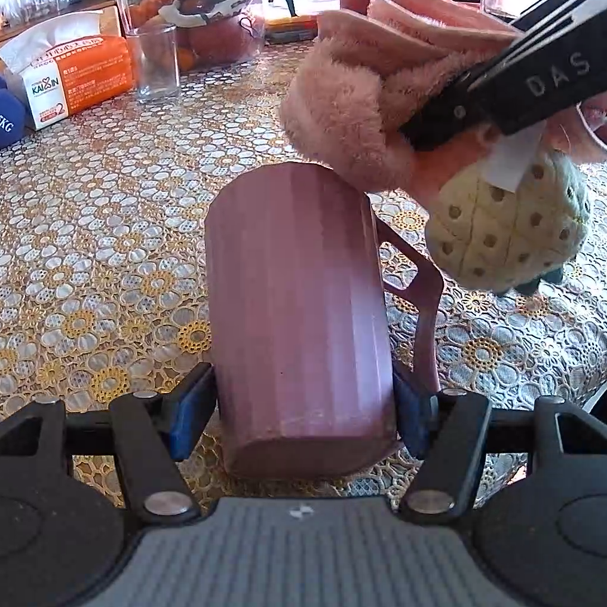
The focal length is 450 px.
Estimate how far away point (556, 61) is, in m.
0.088
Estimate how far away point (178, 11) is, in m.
0.474
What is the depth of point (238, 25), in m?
0.496
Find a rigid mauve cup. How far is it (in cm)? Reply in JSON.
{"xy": [299, 309], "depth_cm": 12.4}
